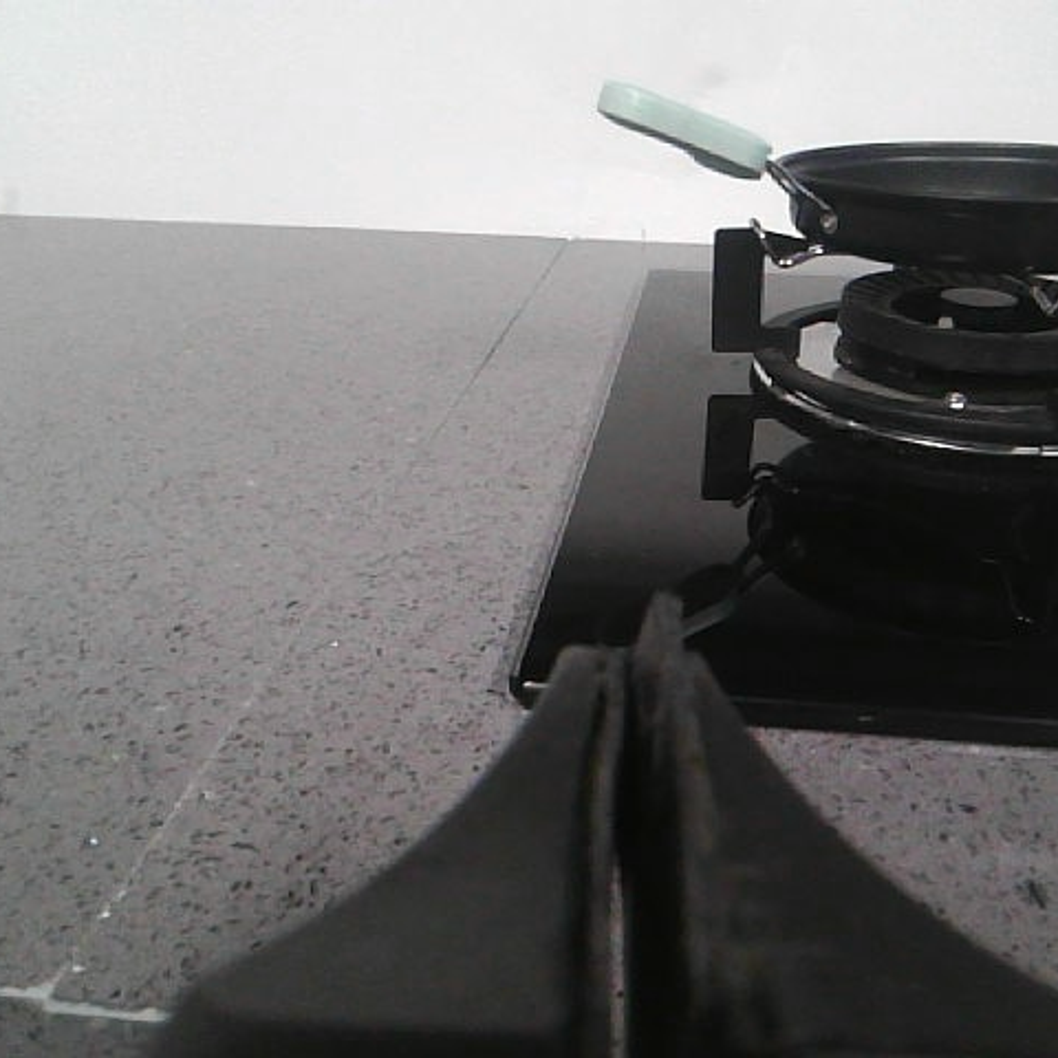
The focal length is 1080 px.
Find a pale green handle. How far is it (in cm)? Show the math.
Position in the image: (721, 144)
Endpoints: (599, 93), (766, 165)
Apparent size = sqrt((766 - 599)^2 + (165 - 93)^2) = 182 px
Actual size ≈ 6.2 cm
Distance from the camera = focal length * actual size / apparent size = 1080 * 6.2 / 182 = 36.8 cm
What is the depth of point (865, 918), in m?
0.064
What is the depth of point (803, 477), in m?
0.362
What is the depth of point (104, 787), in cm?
22.2
